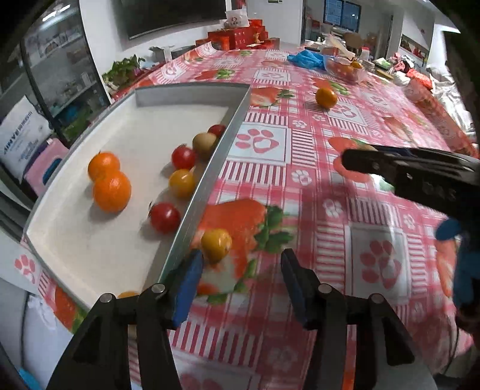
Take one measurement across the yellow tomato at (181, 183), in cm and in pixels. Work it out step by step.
Actual size ≈ 2.4 cm
Endpoints: (175, 196), (189, 170)
Size in the image = √((189 - 175)² + (196 - 170)²) = 30 px
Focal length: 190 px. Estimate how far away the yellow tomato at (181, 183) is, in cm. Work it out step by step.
Depth = focal length × actual size / size in the image = 190 × 2.4 / 30 = 15.2 cm
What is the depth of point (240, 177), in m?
0.17
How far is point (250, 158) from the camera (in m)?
0.18
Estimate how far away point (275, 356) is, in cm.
9.0
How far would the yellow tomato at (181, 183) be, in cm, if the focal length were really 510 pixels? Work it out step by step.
Depth = focal length × actual size / size in the image = 510 × 2.4 / 30 = 40.8 cm
